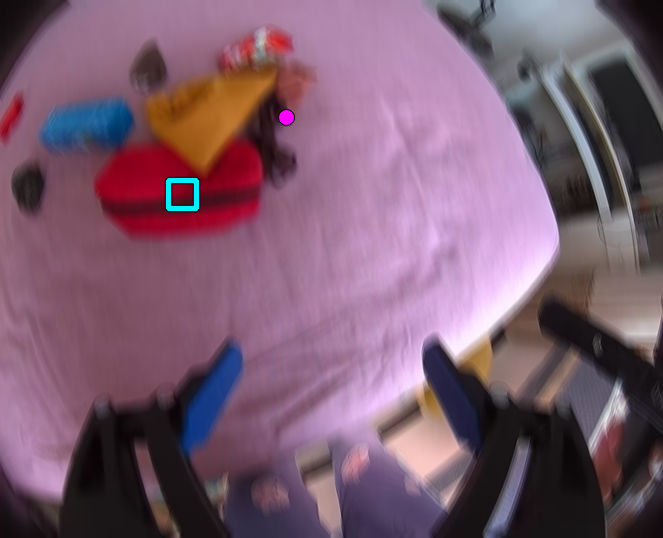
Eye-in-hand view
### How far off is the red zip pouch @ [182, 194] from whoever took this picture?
Looks like 0.196m.

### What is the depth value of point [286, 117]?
It's about 0.256m away.

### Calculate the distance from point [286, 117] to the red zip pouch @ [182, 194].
~0.152m

